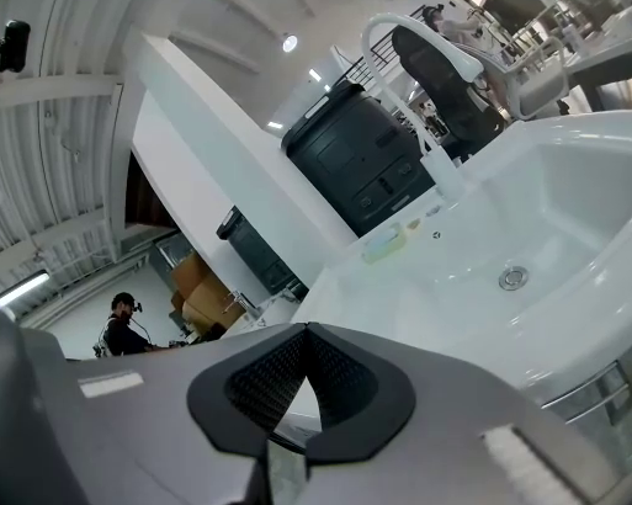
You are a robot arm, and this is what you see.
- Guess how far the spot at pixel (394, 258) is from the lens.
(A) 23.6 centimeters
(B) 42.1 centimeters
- B
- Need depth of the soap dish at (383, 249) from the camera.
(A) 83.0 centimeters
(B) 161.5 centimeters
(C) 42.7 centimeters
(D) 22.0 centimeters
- C
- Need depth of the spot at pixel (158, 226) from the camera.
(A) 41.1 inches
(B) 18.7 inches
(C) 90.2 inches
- C
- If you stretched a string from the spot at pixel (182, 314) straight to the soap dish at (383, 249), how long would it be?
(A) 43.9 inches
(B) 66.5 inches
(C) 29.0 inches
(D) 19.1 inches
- B
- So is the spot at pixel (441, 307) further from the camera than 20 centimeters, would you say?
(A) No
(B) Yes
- B
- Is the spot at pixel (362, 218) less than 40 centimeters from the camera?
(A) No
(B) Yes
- A
